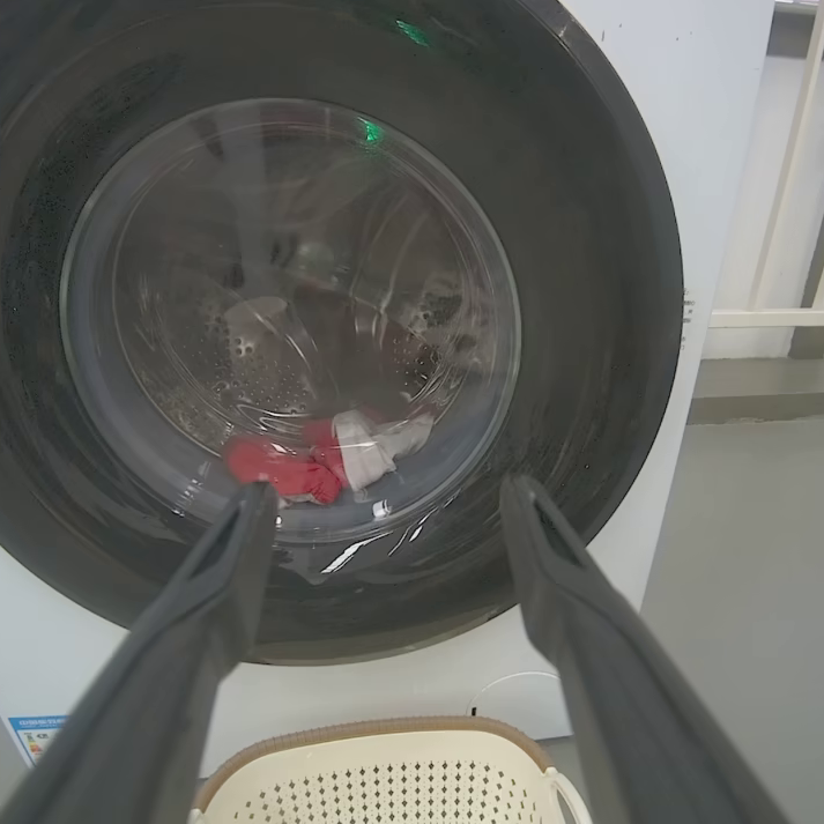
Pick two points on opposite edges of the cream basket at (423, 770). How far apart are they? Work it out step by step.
True size ~ 27.4 cm
Opposite edges: (217, 770), (557, 770)
Apparent size = 557 - 217 = 340 px
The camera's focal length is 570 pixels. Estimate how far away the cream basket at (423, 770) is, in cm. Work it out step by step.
Distance from the camera = focal length * true size / apparent size = 570 * 27.4 / 340 = 45.9 cm
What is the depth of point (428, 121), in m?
0.306
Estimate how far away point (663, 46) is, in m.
0.322
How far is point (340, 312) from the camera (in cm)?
43.4
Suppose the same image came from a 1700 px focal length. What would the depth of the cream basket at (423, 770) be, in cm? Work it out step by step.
Distance from the camera = focal length * true size / apparent size = 1700 * 27.4 / 340 = 137.0 cm
